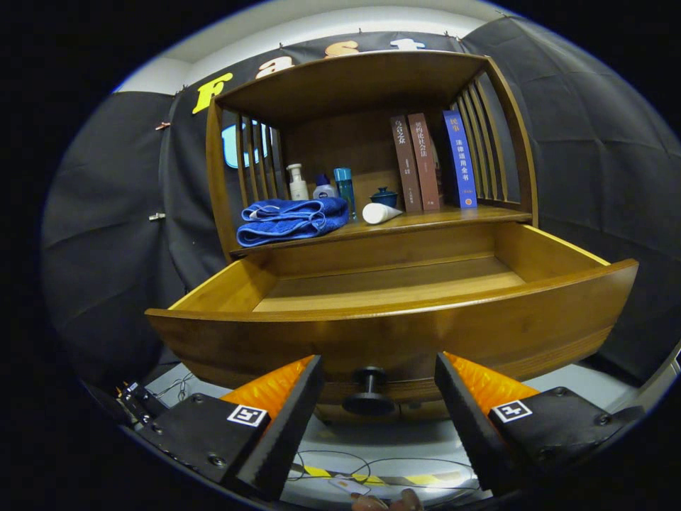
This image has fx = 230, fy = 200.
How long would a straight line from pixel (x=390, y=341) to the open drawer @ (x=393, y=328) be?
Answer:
1.2 cm
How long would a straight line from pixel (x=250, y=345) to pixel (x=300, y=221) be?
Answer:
25.5 cm
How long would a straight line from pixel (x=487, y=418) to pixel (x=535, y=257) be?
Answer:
31.1 cm
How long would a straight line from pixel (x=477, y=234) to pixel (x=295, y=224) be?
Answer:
35.0 cm
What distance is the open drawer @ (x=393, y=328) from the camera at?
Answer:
13.1 cm
